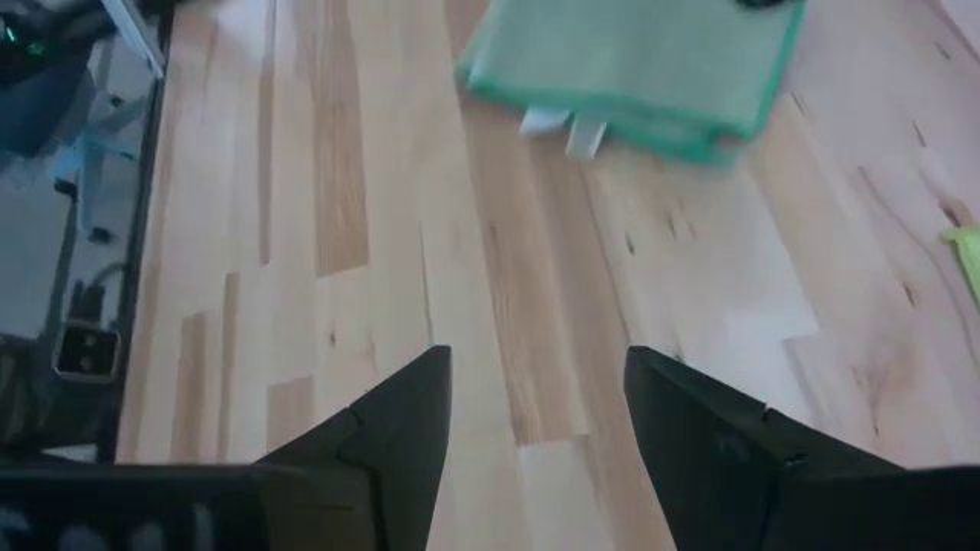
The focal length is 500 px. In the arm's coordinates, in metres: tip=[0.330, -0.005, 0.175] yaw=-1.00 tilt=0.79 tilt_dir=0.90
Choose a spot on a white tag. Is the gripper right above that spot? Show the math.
White tag: at (582, 140)
Where the gripper would land: (614, 433)
Offset right in the image ≈ -0.006 m
Offset up in the image ≈ 0.195 m
Image right, in the arm's axes = (cos(yaw), sin(yaw)) = (cos(-1.00), sin(-1.00)) = (0.540, -0.841)
Image up, in the arm's axes = (-sin(yaw), cos(yaw)) = (0.841, 0.540)
Move = offset right × image right + offset up × image up = -0.006 × (0.540, -0.841) + 0.195 × (0.841, 0.540) = (0.161, 0.110) m
Goal = tip + move = (0.330, -0.005) + (0.161, 0.110) = (0.491, 0.105) m
Distance to move = √(0.161² + 0.110²) = 0.195 m
Lined up (within 0.02 m)? 0.195 ≥ 0.02, so no
